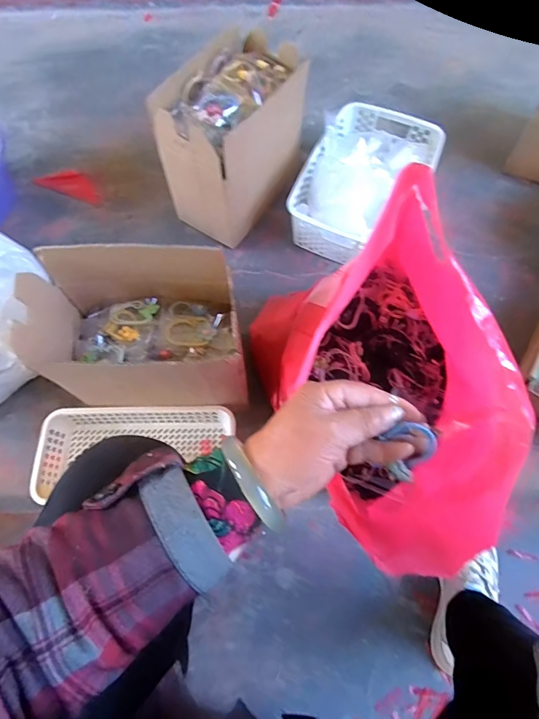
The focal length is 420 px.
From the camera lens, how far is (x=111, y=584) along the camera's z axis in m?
0.254

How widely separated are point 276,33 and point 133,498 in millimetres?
1150

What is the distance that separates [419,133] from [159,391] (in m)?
0.651

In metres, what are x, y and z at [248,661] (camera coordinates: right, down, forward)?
(-0.032, 0.471, 0.659)

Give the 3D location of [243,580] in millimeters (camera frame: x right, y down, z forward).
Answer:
(-44, 373, 713)

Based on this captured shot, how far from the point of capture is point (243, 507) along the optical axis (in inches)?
10.74

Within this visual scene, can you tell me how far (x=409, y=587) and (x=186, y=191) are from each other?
746 millimetres

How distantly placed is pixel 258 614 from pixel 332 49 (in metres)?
1.227

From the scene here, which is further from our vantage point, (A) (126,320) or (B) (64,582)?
(A) (126,320)

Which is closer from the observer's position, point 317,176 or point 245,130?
point 245,130

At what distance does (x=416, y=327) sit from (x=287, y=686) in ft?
1.887

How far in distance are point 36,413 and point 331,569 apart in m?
0.538

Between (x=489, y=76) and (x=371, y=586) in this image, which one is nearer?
(x=371, y=586)

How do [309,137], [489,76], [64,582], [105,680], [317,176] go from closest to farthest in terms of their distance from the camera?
[64,582] → [105,680] → [317,176] → [309,137] → [489,76]

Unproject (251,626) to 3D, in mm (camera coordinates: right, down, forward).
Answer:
(-29, 428, 678)

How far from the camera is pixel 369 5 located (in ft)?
3.523

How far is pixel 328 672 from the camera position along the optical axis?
658mm

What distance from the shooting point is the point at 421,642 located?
66.9 cm

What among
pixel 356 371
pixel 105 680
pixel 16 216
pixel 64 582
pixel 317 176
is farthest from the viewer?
pixel 16 216

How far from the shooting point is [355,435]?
0.286m

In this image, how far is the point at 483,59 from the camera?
100.4cm

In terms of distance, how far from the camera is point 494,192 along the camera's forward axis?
815mm

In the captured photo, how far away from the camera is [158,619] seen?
0.921 ft
